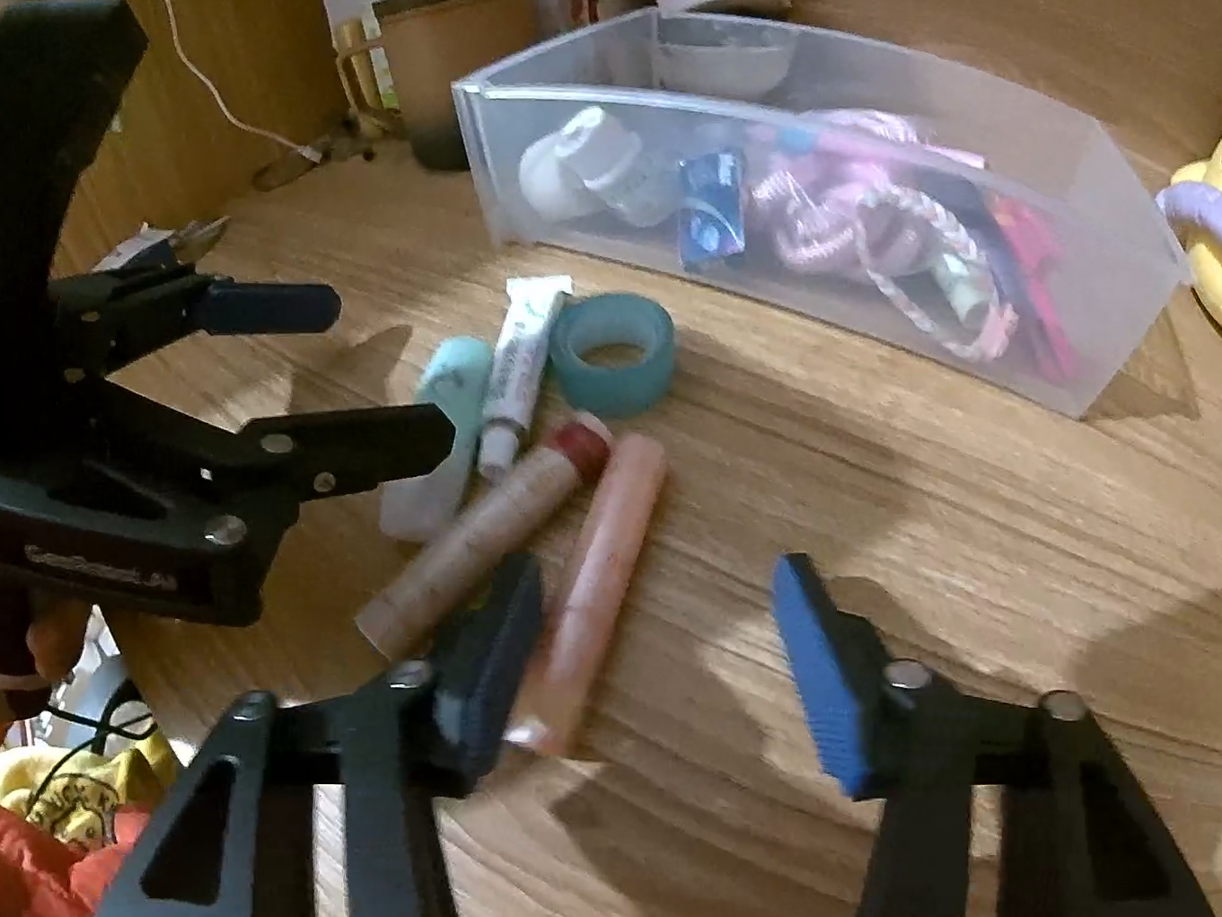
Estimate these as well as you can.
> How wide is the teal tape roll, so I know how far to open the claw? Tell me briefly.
I'd put it at 1.5 inches.
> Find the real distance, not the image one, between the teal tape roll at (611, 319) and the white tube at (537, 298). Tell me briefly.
Around 1.2 inches.
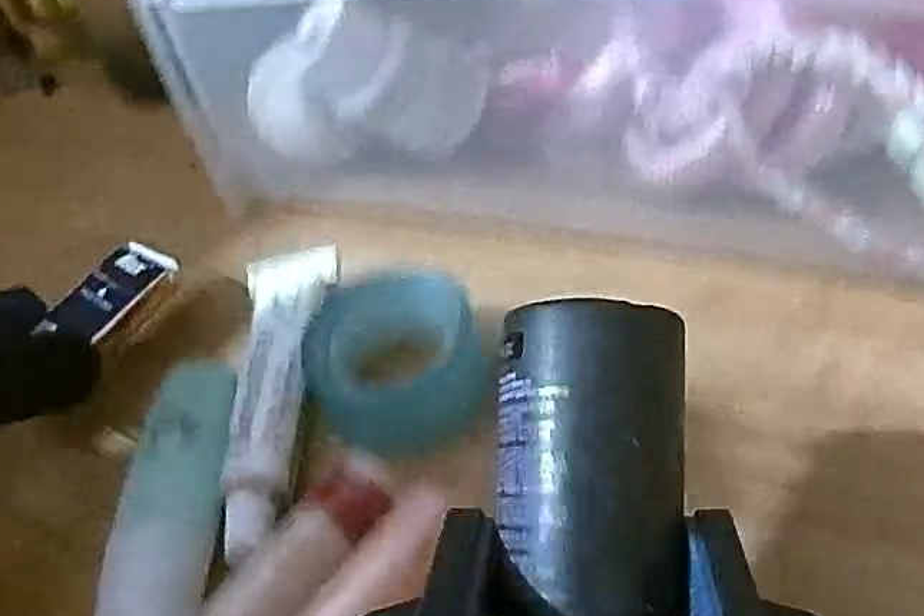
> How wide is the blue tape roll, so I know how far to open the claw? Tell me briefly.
I'd put it at 1.5 inches.
